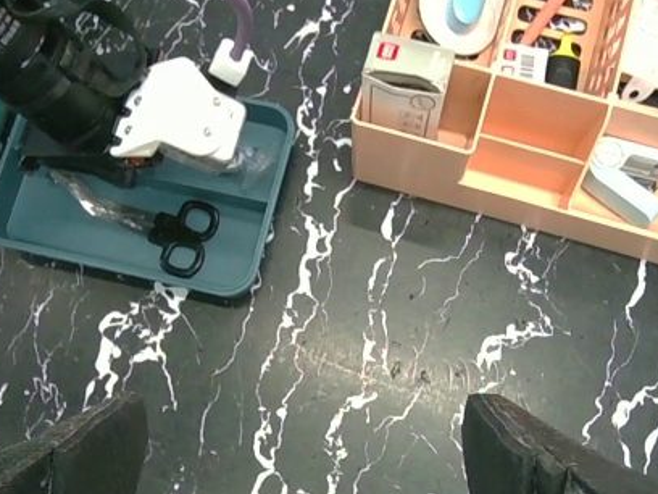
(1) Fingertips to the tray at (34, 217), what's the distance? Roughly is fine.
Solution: 44 cm.
